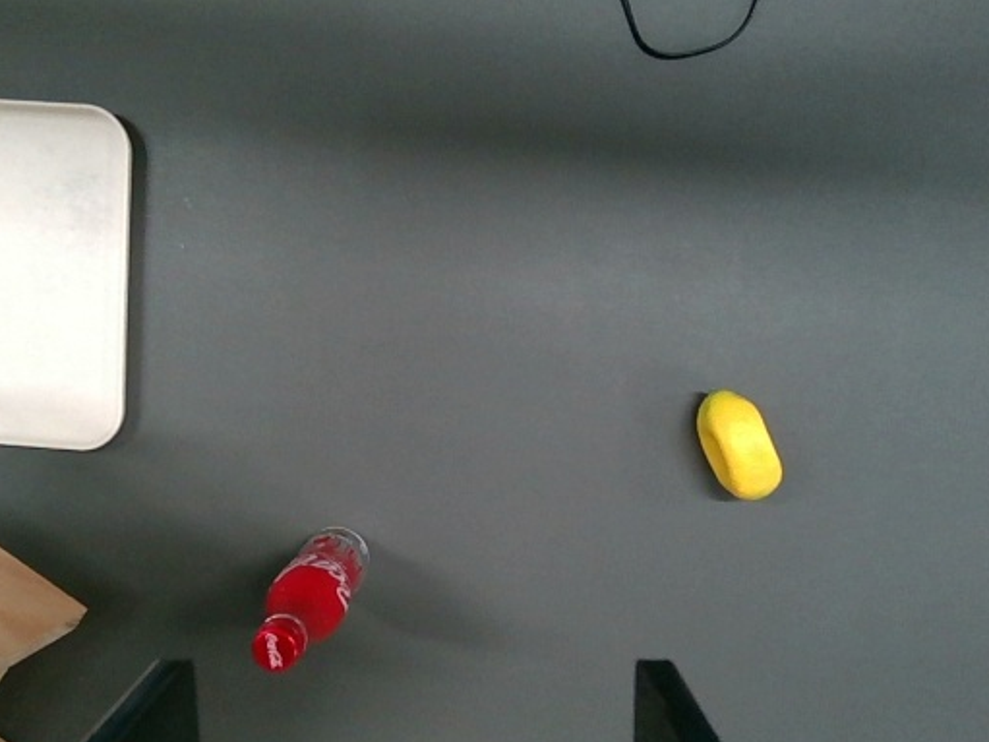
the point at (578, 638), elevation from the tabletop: 0.0 in.
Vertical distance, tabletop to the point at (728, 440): 1.9 in.
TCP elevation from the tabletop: 17.7 in.
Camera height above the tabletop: 23.5 in.
